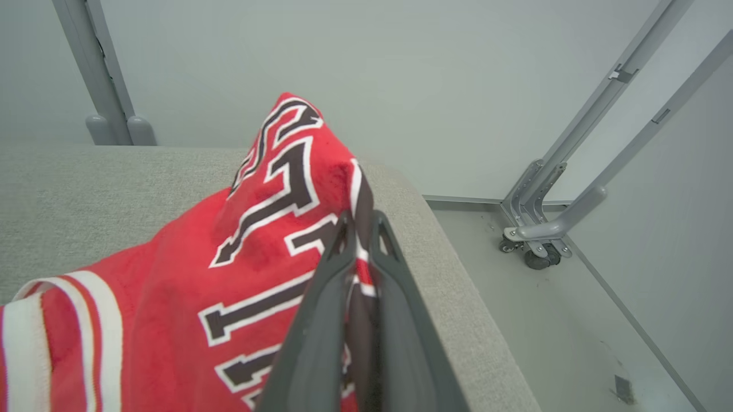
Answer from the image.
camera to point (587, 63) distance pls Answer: 61.6 cm.
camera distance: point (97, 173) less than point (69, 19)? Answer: Yes.
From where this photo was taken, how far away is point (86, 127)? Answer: 50.0 cm.
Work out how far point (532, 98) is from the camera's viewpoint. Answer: 66.8 cm.
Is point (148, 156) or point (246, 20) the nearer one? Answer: Point (148, 156).
